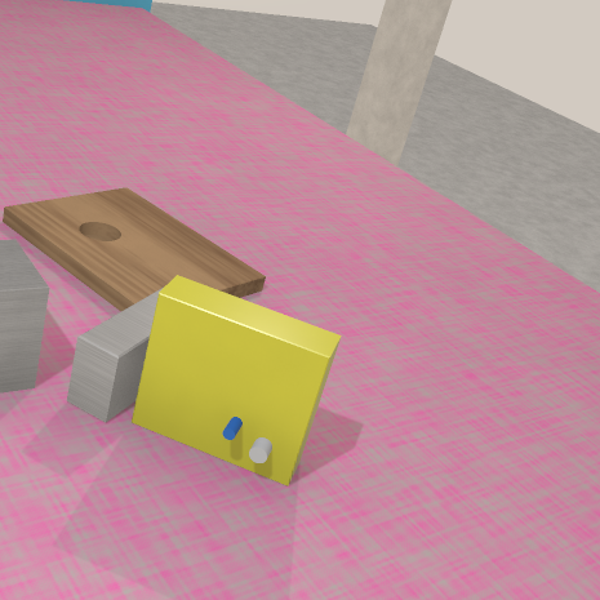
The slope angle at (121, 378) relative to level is 90 degrees.
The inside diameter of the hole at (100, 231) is 0.025 m.
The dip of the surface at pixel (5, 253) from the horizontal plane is 0 degrees.
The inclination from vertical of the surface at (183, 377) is 0 degrees.
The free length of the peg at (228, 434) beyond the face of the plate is 0.010 m.
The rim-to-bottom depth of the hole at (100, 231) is 0.009 m.
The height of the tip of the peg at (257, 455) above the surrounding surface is 0.008 m.
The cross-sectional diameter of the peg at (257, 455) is 0.008 m.
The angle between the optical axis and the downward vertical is 63 degrees.
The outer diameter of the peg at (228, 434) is 0.006 m.
